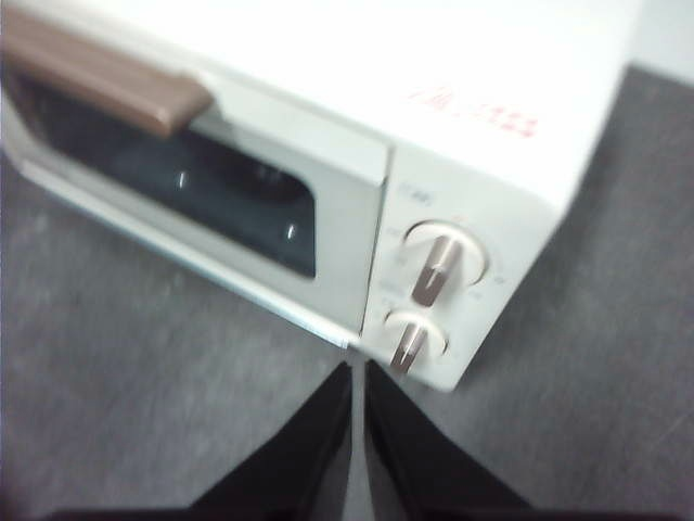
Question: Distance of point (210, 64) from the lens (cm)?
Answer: approx. 19.5 cm

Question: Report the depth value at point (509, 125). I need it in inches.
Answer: approx. 7.0 in

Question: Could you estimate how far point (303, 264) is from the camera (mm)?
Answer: approx. 286 mm

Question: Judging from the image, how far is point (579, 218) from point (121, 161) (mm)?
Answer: approx. 369 mm

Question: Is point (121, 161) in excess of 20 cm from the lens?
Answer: yes

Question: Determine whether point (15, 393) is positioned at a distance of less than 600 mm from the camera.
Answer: yes

